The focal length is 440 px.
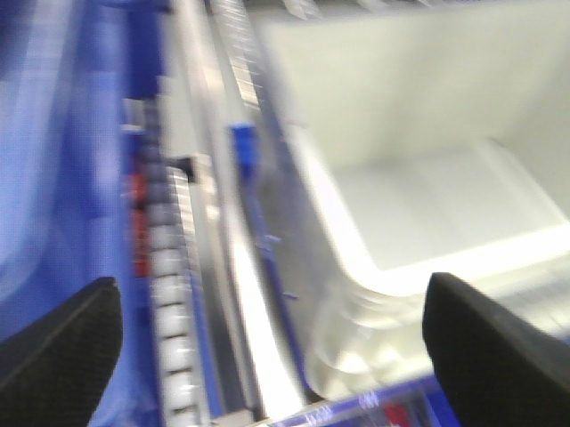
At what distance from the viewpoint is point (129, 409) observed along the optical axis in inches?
10.81

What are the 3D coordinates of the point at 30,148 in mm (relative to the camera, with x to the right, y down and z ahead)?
(-114, -20, 208)

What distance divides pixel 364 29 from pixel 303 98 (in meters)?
0.086

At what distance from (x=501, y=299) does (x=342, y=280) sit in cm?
12.0

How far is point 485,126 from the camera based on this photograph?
58.6cm

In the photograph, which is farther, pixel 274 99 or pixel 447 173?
pixel 447 173

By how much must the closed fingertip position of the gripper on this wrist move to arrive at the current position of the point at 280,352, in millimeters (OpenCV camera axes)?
(5, 120, 293)

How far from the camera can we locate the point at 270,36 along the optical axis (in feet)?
1.288

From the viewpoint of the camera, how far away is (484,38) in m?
0.456

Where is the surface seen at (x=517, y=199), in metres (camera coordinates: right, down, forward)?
(0.304, 0.010, 0.556)

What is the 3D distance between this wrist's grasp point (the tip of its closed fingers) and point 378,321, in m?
0.155

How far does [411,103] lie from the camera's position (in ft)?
1.665

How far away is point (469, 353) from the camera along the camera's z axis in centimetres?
9.4

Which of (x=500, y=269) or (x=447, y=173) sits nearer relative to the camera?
(x=500, y=269)

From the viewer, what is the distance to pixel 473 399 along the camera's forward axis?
9.3 cm

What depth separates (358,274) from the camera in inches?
9.06

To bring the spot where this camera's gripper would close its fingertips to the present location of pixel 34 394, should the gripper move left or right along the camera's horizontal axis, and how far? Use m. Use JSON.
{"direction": "left", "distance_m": 0.041}

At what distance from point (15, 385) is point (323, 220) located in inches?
7.80

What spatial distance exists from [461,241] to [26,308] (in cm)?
46.5

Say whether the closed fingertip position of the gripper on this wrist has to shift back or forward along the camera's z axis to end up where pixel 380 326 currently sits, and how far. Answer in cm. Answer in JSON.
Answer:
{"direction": "forward", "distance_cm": 14.1}

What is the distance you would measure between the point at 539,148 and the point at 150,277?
499 mm

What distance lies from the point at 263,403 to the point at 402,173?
0.331m

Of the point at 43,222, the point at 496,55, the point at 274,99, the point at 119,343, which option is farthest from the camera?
the point at 496,55

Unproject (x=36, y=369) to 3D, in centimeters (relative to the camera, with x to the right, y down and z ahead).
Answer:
(-4.1, 3.1, 7.7)

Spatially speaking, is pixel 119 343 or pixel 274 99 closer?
pixel 119 343

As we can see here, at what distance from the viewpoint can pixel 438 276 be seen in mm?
115

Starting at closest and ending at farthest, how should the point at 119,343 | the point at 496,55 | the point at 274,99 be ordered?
the point at 119,343
the point at 274,99
the point at 496,55
